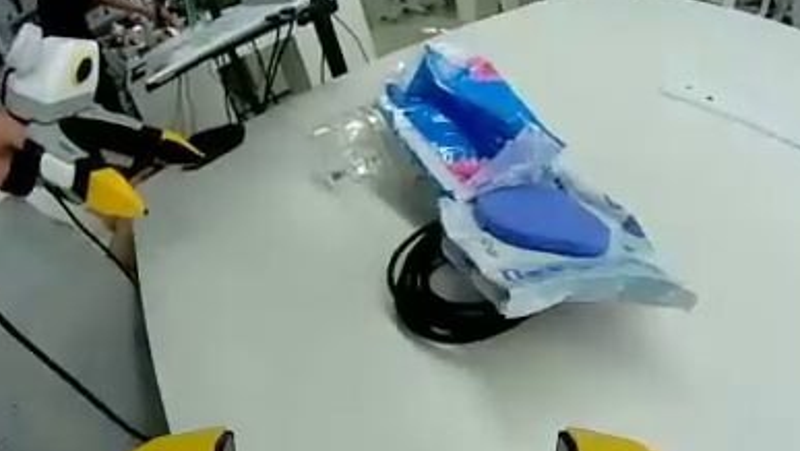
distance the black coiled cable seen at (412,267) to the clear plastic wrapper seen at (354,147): 159 mm
